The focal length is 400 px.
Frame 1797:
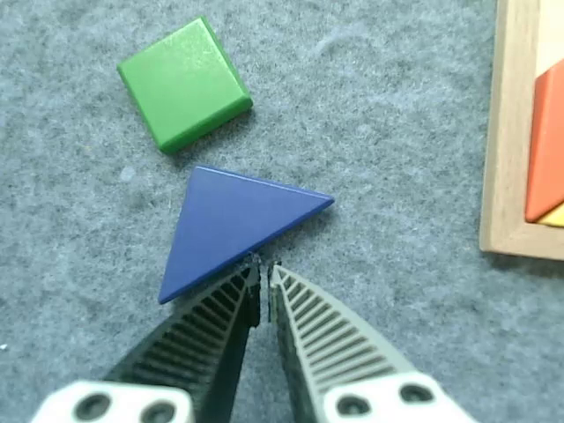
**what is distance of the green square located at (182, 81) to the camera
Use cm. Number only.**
13

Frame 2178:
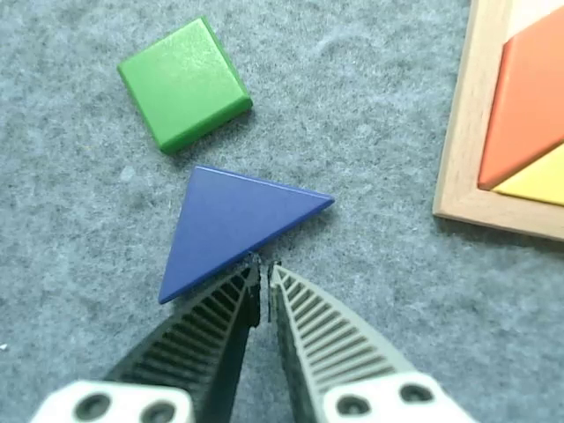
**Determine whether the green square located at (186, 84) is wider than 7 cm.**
no

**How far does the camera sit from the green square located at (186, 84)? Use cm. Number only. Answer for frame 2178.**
13

